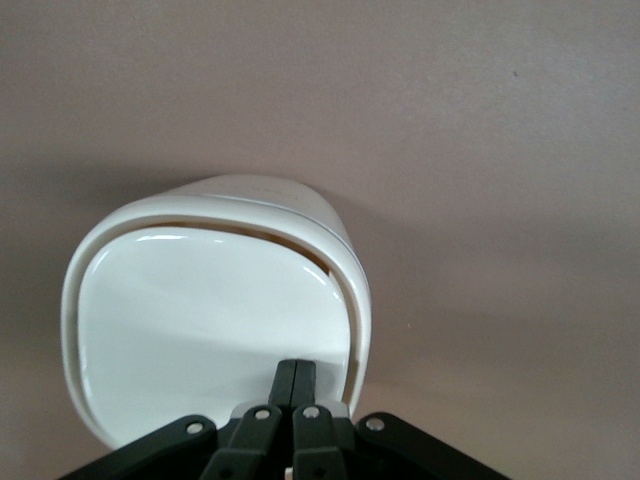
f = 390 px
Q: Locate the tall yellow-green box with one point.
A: not in this picture
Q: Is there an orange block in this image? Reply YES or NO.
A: NO
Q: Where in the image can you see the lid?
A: (211, 320)
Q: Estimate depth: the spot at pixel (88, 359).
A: 15.7 centimeters
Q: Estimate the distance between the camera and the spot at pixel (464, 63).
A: 25.2 centimeters
